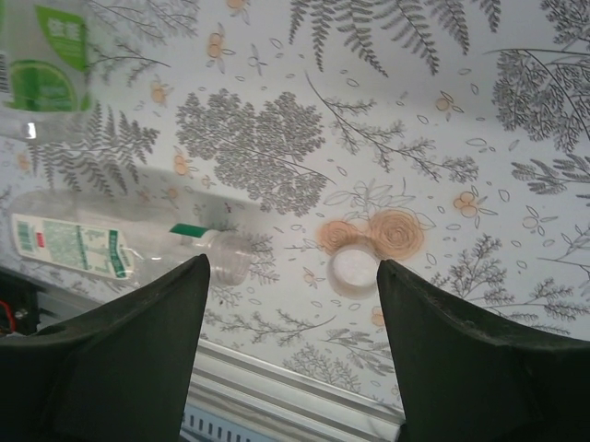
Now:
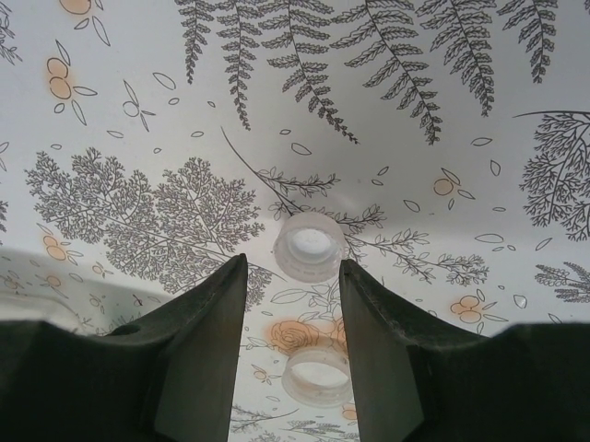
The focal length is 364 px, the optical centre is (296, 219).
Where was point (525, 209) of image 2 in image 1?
[497, 118]
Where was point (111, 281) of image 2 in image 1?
[212, 191]
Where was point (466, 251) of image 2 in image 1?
[461, 154]
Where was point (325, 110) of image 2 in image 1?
[368, 56]
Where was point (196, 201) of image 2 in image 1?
[282, 123]
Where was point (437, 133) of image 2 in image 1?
[436, 67]
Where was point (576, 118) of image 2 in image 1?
[520, 53]
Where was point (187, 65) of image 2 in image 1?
[290, 33]
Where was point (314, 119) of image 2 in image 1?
[362, 62]
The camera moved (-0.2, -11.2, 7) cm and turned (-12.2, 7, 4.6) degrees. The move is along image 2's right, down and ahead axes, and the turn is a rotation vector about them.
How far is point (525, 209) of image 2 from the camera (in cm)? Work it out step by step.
Match in image 1: (497, 118)
Lens distortion: small
With the camera's turn undone = (497, 118) rotated by (12.2, -7, -4.6) degrees = (445, 22)
Disparity in y = 22 - 209 = -187 px
Pixels from centre = 22 - 219 = -197 px
Depth = (focal length * move down - pixels from centre * move ahead) / disparity = (364 * (-11.2) - (-197) * 7) / (-187) = (-4076.8 - (-1379)) / (-187) = -2697.8 / (-187) = 14.4 cm
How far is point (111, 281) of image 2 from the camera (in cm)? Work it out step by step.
Match in image 1: (212, 191)
Lens distortion: small
With the camera's turn undone = (212, 191) rotated by (12.2, -7, -4.6) degrees = (154, 117)
Disparity in y = 117 - 281 = -164 px
Pixels from centre = 117 - 219 = -102 px
Depth = (focal length * move down - pixels from centre * move ahead) / disparity = (364 * (-11.2) - (-102) * 7) / (-164) = (-4076.8 - (-714)) / (-164) = -3362.8 / (-164) = 20.5 cm
